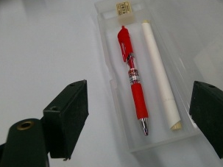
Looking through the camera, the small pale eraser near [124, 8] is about 0.231 m away.
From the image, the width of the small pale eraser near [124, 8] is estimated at 0.020 m.
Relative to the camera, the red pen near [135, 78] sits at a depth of 0.177 m.
